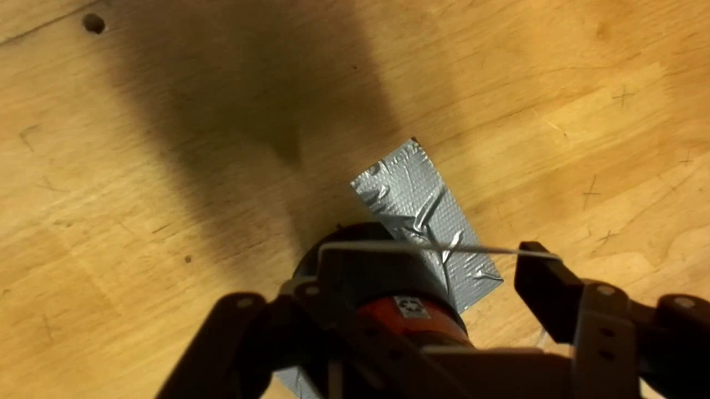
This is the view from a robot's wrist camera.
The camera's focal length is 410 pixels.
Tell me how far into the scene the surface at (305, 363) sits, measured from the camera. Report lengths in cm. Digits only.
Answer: 11.9
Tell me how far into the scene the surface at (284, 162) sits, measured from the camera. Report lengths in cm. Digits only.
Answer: 24.1
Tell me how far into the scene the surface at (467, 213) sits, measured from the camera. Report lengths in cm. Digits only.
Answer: 26.8
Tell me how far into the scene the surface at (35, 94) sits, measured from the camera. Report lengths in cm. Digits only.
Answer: 20.9
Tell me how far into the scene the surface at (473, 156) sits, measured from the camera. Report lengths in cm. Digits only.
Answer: 25.9
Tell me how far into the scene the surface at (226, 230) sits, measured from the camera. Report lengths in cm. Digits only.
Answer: 24.6
